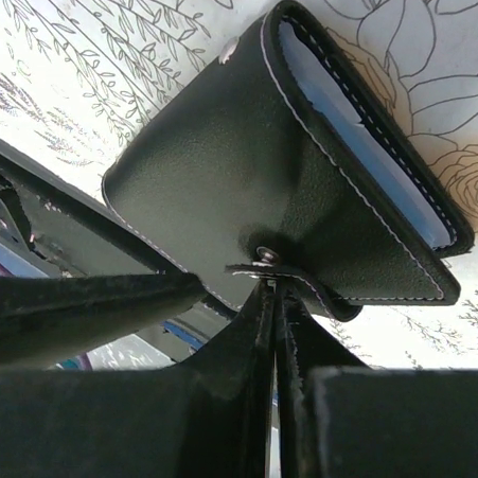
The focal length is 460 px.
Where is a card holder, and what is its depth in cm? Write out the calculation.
Location: (249, 171)
Opposite edges: (187, 86), (395, 305)
Size in the image = √((395 − 187)² + (305 − 86)²) = 302 px
Actual size ≈ 7.9 cm
Distance from the camera = focal length × actual size ÷ size in the image = 460 × 7.9 ÷ 302 = 12.0 cm
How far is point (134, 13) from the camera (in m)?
0.119
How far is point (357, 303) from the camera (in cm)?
13.5
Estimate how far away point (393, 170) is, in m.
0.104
